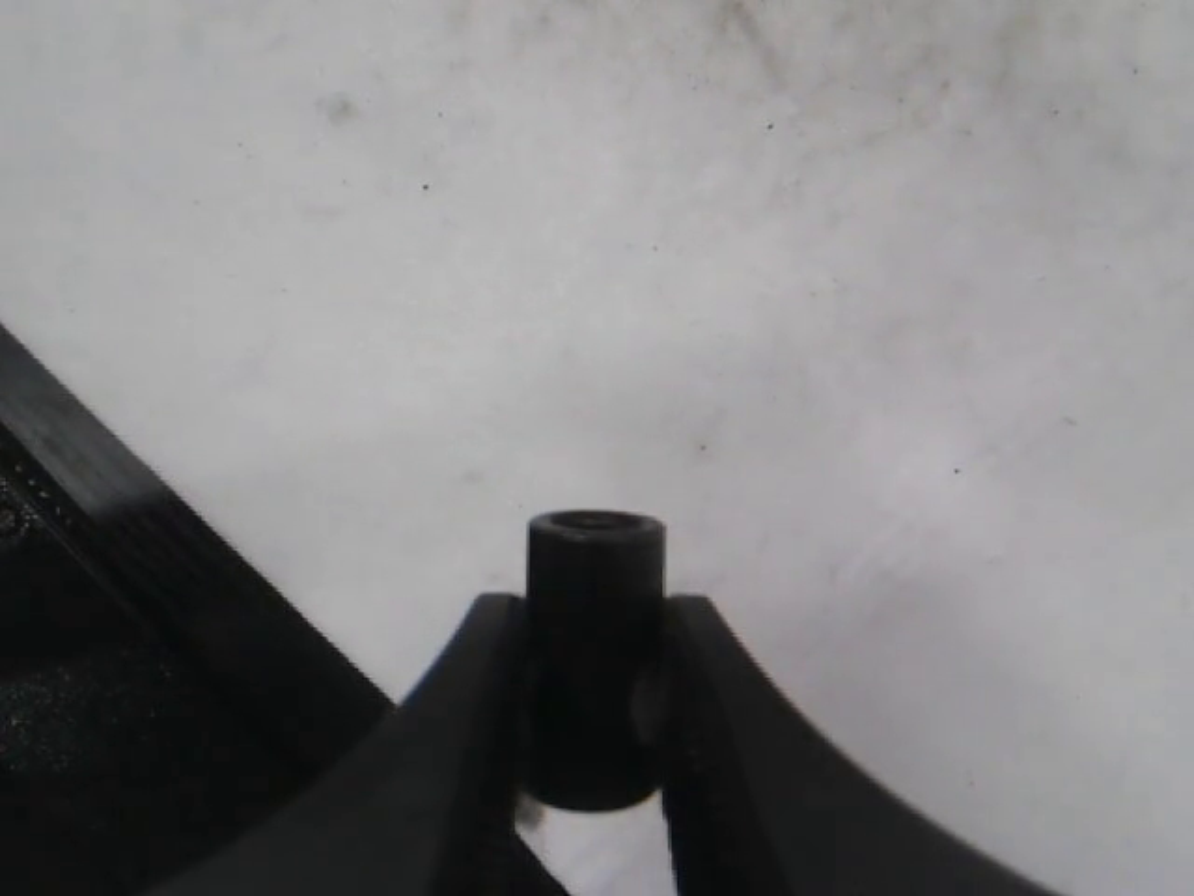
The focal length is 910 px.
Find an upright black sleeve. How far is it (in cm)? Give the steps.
Location: (597, 555)
Endpoints: (590, 811), (597, 510)
Apparent size = sqrt((597 - 590)^2 + (811 - 510)^2) = 301 px
Physical size ≈ 3.6 cm
Distance from the camera = focal length * physical size / apparent size = 910 * 3.6 / 301 = 10.9 cm
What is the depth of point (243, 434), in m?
0.290
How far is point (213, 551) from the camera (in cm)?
29.1
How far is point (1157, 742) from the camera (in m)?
0.309
